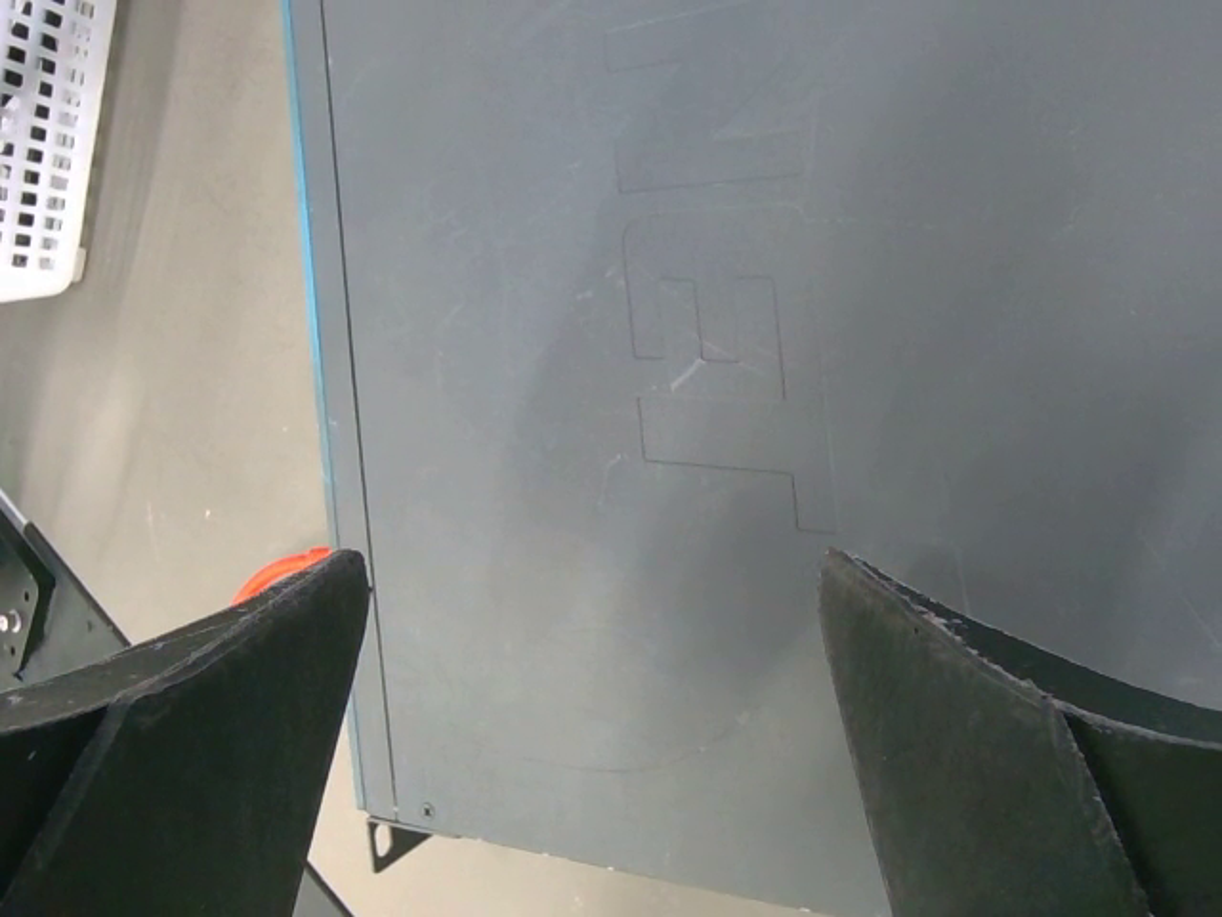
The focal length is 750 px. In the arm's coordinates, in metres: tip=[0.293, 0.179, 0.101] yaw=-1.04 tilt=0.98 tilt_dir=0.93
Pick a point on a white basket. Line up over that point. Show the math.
White basket: at (58, 39)
Spot straight below the gripper: (682, 545)
Offset right in the image: about -0.322 m
Offset up in the image: about 0.217 m
Image right, in the arm's axes = (cos(yaw), sin(yaw)) = (cos(-1.04), sin(-1.04)) = (0.506, -0.862)
Image up, in the arm's axes = (-sin(yaw), cos(yaw)) = (0.862, 0.506)
Move = offset right * image right + offset up * image up = -0.322 * (0.506, -0.862) + 0.217 * (0.862, 0.506) = (0.024, 0.387) m
Goal = tip + move = (0.293, 0.179) + (0.024, 0.387) = (0.317, 0.566) m
Length of the move = sqrt(0.024^2 + 0.387^2) = 0.388 m
Lined up before moving (within 0.02 m)? 0.388 >= 0.02, so no
